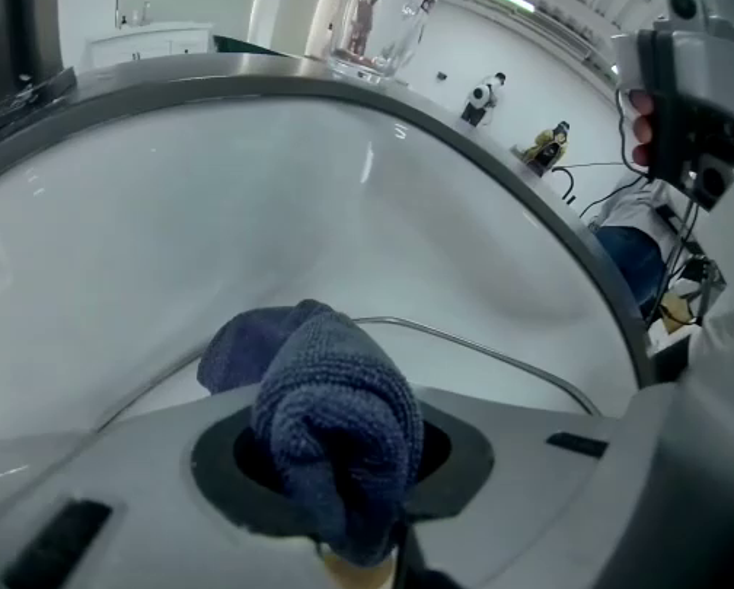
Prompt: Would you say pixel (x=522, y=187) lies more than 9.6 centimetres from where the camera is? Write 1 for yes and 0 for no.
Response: 1

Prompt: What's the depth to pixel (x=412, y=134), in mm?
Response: 137

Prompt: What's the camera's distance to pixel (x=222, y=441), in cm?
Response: 4.7

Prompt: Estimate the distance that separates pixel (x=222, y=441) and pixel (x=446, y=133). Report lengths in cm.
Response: 20.1

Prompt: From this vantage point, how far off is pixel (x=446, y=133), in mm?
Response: 131

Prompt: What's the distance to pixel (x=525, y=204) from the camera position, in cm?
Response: 13.8

